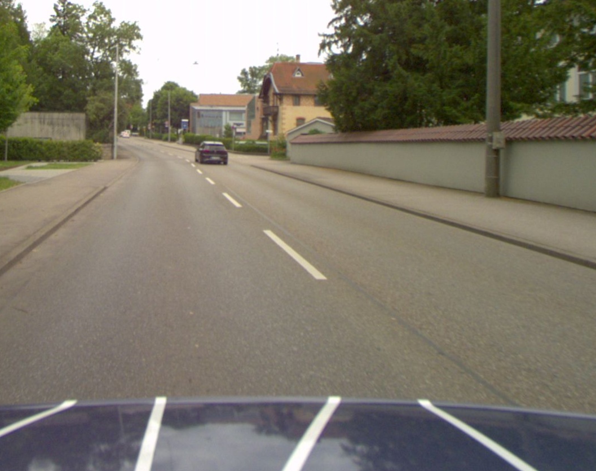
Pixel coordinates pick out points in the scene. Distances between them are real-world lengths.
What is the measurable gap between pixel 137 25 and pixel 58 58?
10216 mm

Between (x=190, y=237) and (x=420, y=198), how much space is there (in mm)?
8715

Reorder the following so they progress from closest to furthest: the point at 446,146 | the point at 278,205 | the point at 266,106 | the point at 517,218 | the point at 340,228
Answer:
1. the point at 340,228
2. the point at 517,218
3. the point at 278,205
4. the point at 446,146
5. the point at 266,106

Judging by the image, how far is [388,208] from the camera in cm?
1352

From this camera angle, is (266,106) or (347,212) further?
(266,106)

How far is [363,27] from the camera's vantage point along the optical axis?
26761 millimetres

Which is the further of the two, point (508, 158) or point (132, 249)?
point (508, 158)

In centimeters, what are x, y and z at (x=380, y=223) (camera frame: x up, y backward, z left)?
(32, -1154, -155)

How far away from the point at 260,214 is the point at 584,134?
6.79 m

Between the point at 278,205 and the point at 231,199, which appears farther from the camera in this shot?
the point at 231,199

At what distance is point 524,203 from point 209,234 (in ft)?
27.0

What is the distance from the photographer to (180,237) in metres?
8.69

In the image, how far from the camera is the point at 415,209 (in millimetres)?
13407

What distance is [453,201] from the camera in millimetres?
15108

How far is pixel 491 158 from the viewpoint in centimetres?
1423

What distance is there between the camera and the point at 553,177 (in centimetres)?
1299

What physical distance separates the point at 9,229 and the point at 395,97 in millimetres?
15948

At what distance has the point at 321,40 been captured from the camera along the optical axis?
88.0ft

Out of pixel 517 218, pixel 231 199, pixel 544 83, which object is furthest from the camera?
pixel 544 83

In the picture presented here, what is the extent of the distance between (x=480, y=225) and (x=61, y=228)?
7.89 metres

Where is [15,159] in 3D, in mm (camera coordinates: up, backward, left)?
(4559, -30053, 18352)

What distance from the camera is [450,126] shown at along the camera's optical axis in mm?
20986

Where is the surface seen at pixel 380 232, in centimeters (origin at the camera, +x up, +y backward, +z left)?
(11, -1025, -136)
